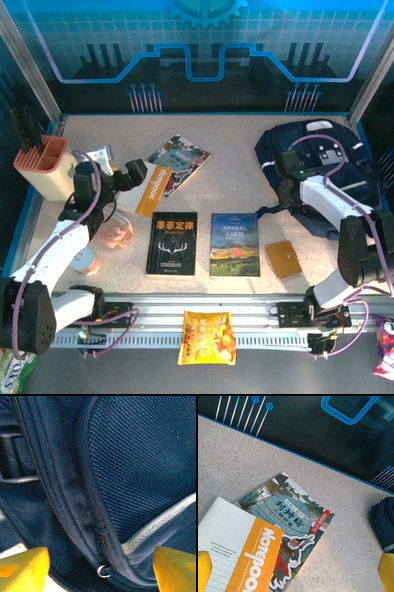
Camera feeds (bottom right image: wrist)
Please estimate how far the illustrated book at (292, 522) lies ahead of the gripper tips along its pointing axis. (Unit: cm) about 23 cm
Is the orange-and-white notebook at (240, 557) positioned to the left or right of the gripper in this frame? left
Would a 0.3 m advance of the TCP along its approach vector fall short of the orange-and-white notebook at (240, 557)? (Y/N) N
